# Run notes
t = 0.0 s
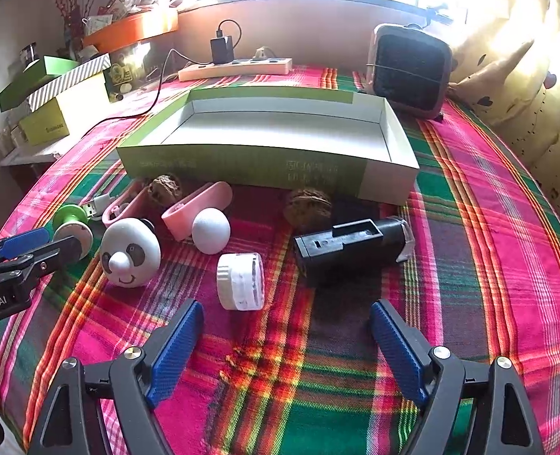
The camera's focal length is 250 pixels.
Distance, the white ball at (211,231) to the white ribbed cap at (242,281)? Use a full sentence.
Measured point to point, the white ball at (211,231) and the white ribbed cap at (242,281) are 40 millimeters apart.
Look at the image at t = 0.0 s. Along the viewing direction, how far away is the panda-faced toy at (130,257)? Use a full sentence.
The distance from the camera to the panda-faced toy at (130,257) is 117 millimeters.
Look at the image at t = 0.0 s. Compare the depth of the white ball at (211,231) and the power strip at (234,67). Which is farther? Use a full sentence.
Comparing the white ball at (211,231) with the power strip at (234,67), the object at greater depth is the power strip.
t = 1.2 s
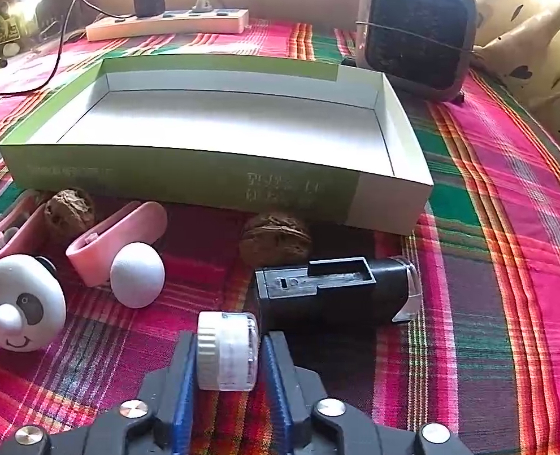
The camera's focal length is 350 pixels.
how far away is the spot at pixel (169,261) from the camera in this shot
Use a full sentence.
The spot at pixel (169,261) sits 153 millimeters from the camera.
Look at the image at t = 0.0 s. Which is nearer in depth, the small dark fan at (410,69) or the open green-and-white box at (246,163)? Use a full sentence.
Of the small dark fan at (410,69) and the open green-and-white box at (246,163), the camera is closer to the open green-and-white box.
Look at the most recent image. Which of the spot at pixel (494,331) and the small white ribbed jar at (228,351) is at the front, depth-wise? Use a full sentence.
Of the spot at pixel (494,331) and the small white ribbed jar at (228,351), the one in front from the camera's view is the small white ribbed jar at (228,351).
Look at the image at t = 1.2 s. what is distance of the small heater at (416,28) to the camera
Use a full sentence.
In camera coordinates, the small heater at (416,28) has a depth of 274 millimeters.
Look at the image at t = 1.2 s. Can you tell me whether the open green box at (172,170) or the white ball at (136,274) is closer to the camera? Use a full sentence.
When the open green box at (172,170) and the white ball at (136,274) are compared by distance to the camera, the closer is the white ball.
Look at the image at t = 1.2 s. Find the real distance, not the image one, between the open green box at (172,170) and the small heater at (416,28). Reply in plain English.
Straight-line distance, the open green box at (172,170) to the small heater at (416,28): 271 millimeters.
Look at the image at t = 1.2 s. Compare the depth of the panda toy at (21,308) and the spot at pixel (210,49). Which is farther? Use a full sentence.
For the panda toy at (21,308) versus the spot at pixel (210,49), the deeper object is the spot at pixel (210,49).
